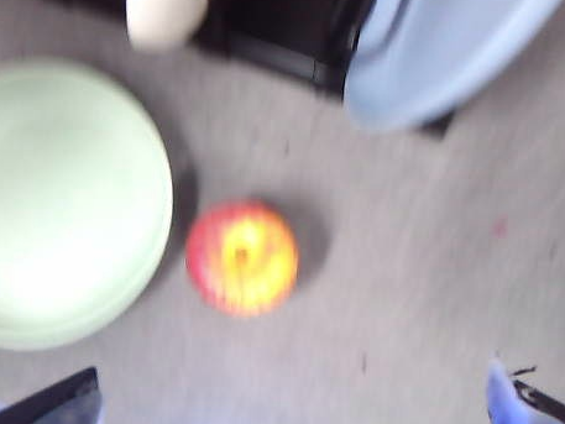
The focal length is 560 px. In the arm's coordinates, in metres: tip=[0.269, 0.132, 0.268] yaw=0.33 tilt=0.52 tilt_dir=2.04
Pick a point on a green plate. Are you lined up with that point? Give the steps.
Green plate: at (33, 200)
Going straight down, the gripper lands at: (324, 367)
Offset right in the picture ≈ -0.212 m
Offset up in the picture ≈ 0.117 m
Picture right, in the arm's axes = (cos(yaw), sin(yaw)) = (cos(0.33), sin(0.33)) = (0.946, 0.324)
Picture up, in the arm's axes = (-sin(yaw), cos(yaw)) = (-0.324, 0.946)
Move = offset right · picture right + offset up · picture up = -0.212 · (0.946, 0.324) + 0.117 · (-0.324, 0.946) = (-0.238, 0.042) m
Target = tip + move = (0.269, 0.132) + (-0.238, 0.042) = (0.031, 0.174) m
Length of the move = √((-0.238)² + 0.042²) = 0.242 m
Lined up (within 0.02 m)? 0.242 ≥ 0.02, so no
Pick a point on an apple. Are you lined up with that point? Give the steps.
Apple: at (242, 258)
Going straight down, the gripper lands at: (324, 367)
Offset right in the picture ≈ -0.048 m
Offset up in the picture ≈ 0.065 m
Picture right, in the arm's axes = (cos(yaw), sin(yaw)) = (cos(0.33), sin(0.33)) = (0.946, 0.324)
Picture up, in the arm's axes = (-sin(yaw), cos(yaw)) = (-0.324, 0.946)
Move = offset right · picture right + offset up · picture up = -0.048 · (0.946, 0.324) + 0.065 · (-0.324, 0.946) = (-0.066, 0.046) m
Target = tip + move = (0.269, 0.132) + (-0.066, 0.046) = (0.203, 0.178) m
Length of the move = √((-0.066)² + 0.046²) = 0.080 m
Lined up (within 0.02 m)? 0.080 ≥ 0.02, so no
